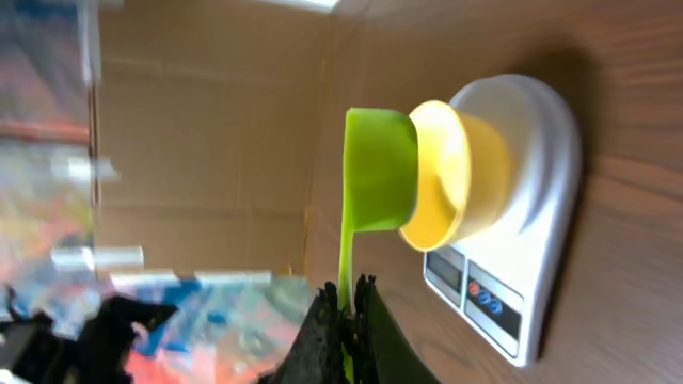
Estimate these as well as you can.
(1) I'd like the distance from the camera to the point at (x=179, y=203). [cm] Just the number.
Solution: 97.8
(2) Find the distance between the point at (x=337, y=46) and the camera. [cm] Just the number.
Solution: 86.7
(3) Of the two, the point at (x=181, y=26) and the point at (x=294, y=224), which is closest to the camera?
Solution: point at (x=181, y=26)
(4) What distance separates the point at (x=67, y=149) from the point at (x=181, y=26)? [cm] Just the number.
Solution: 44.3
(5) I want to know how far the point at (x=265, y=60) is from the camera. [cm] Just the number.
Solution: 94.2
(6) What's the camera's distance to the point at (x=27, y=165)? [cm] Just the number.
Solution: 88.9
(7) distance from camera to the point at (x=67, y=149)? [cm] Just the number.
Solution: 90.1
